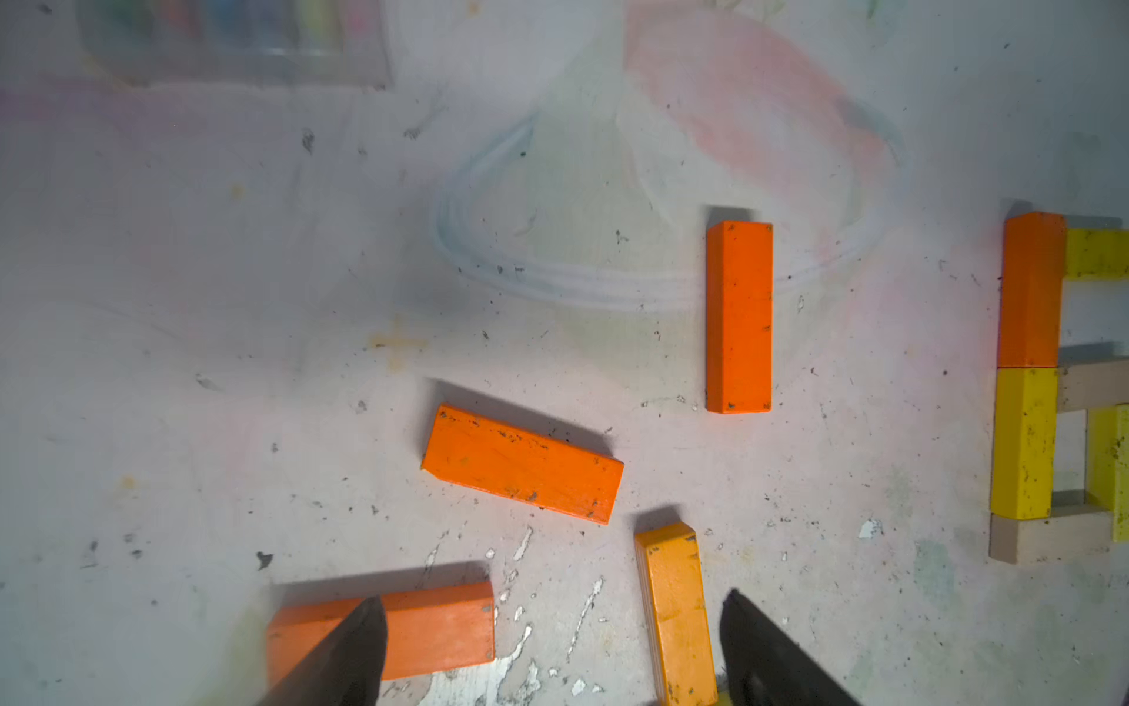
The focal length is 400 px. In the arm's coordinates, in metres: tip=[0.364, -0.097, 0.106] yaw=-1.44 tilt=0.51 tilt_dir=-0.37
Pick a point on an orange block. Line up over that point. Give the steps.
Orange block: at (500, 459)
Going straight down, the gripper lands at: (505, 493)
Gap right in the picture ~ -0.002 m
Gap up in the picture ~ 0.013 m
Picture right, in the arm's axes = (cos(yaw), sin(yaw)) = (cos(-1.44), sin(-1.44)) = (0.130, -0.991)
Picture up, in the arm's axes = (-sin(yaw), cos(yaw)) = (0.991, 0.130)
Move = gap right * picture right + gap up * picture up = -0.002 * (0.130, -0.991) + 0.013 * (0.991, 0.130) = (0.013, 0.004) m
New position = tip + move = (0.364, -0.097) + (0.013, 0.004) = (0.377, -0.093) m
Distance to move = sqrt(0.013**2 + 0.004**2) = 0.014 m
Lined up to begin with (within 0.02 m)? 0.014 < 0.02, so yes
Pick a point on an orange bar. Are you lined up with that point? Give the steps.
Orange bar: at (668, 560)
Going straight down, the gripper lands at: (505, 493)
Gap right in the picture ~ 0.080 m
Gap up in the picture ~ -0.038 m
Picture right, in the arm's axes = (cos(yaw), sin(yaw)) = (cos(-1.44), sin(-1.44)) = (0.130, -0.991)
Picture up, in the arm's axes = (-sin(yaw), cos(yaw)) = (0.991, 0.130)
Move = gap right * picture right + gap up * picture up = 0.080 * (0.130, -0.991) + (-0.038) * (0.991, 0.130) = (-0.027, -0.084) m
New position = tip + move = (0.364, -0.097) + (-0.027, -0.084) = (0.337, -0.181) m
Distance to move = sqrt((-0.027)**2 + (-0.084)**2) = 0.088 m
Lined up (within 0.02 m)? 0.088 >= 0.02, so no
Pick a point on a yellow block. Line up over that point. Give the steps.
Yellow block: at (1013, 410)
Going straight down, the gripper lands at: (505, 493)
Gap right in the picture ~ 0.316 m
Gap up in the picture ~ 0.025 m
Picture right, in the arm's axes = (cos(yaw), sin(yaw)) = (cos(-1.44), sin(-1.44)) = (0.130, -0.991)
Picture up, in the arm's axes = (-sin(yaw), cos(yaw)) = (0.991, 0.130)
Move = gap right * picture right + gap up * picture up = 0.316 * (0.130, -0.991) + 0.025 * (0.991, 0.130) = (0.066, -0.310) m
New position = tip + move = (0.364, -0.097) + (0.066, -0.310) = (0.430, -0.407) m
Distance to move = sqrt(0.066**2 + (-0.310)**2) = 0.317 m
Lined up to begin with (within 0.02 m)? 0.317 >= 0.02, so no
